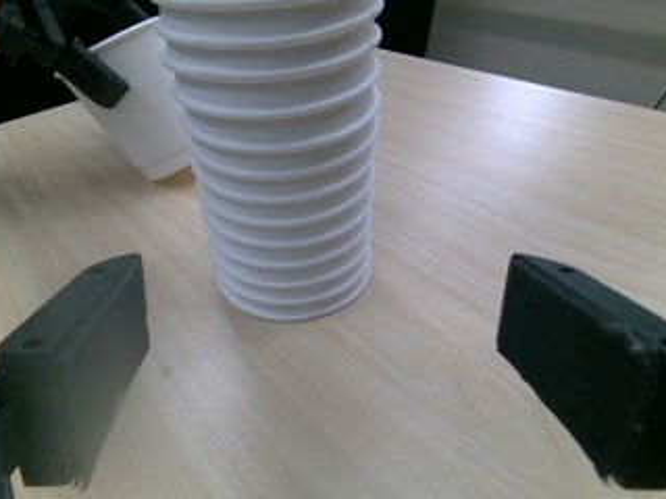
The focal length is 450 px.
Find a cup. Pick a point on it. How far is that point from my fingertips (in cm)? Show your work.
Where the fingertips would meet: at (318, 275), depth ≈ 11.2 cm
Cup: at (140, 125), depth ≈ 30.8 cm
Forward = object depth - fingertip depth = 30.8 - 11.2 = 19.6 cm
Right of the fingertips ≈ -10.6 cm
Down from the fingertips ≈ -9.1 cm
Total distance = √(forward² + right² + down²) = √(19.6² + (-10.6)² + (-9.1)²) = 24.1 cm
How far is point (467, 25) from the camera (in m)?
1.585
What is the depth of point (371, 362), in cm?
20.5
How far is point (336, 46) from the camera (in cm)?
15.5
